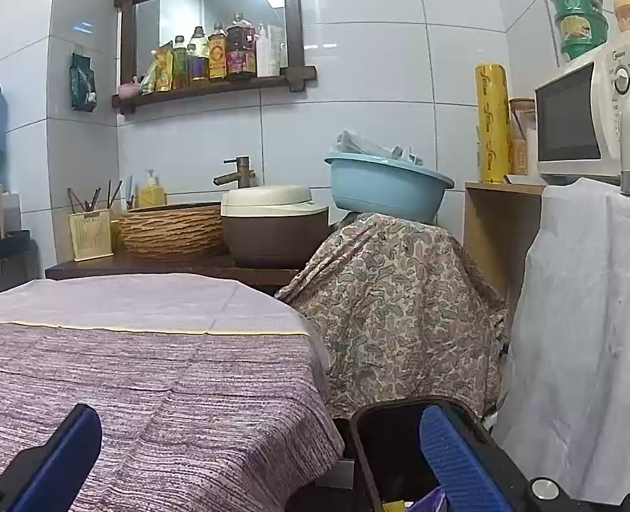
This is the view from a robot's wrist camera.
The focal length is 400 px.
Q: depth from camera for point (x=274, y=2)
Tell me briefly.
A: Point (x=274, y=2) sits 1.261 meters from the camera.
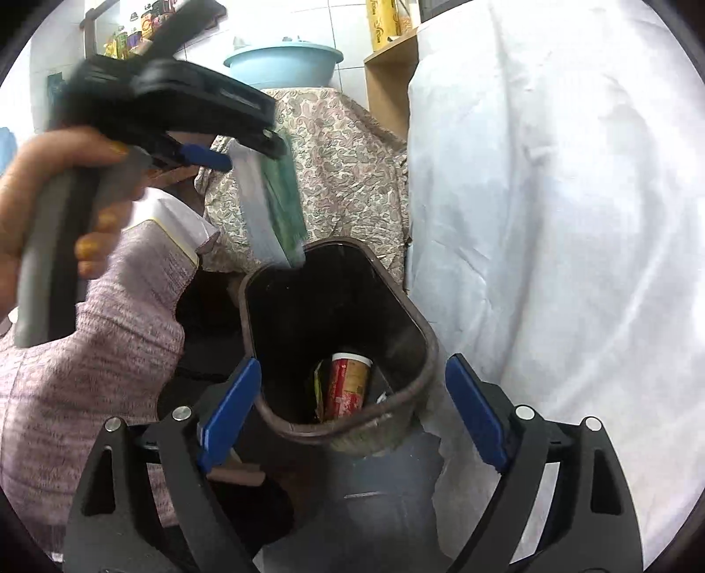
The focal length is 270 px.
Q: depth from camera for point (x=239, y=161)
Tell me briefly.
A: Point (x=239, y=161) sits 0.198 meters from the camera.
